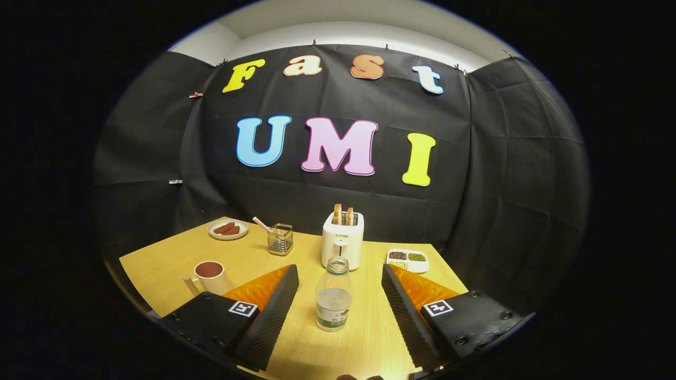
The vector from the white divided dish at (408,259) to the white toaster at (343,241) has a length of 10.0 in.
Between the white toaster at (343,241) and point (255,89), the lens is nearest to the white toaster at (343,241).
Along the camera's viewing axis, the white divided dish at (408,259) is 20.8 in out.
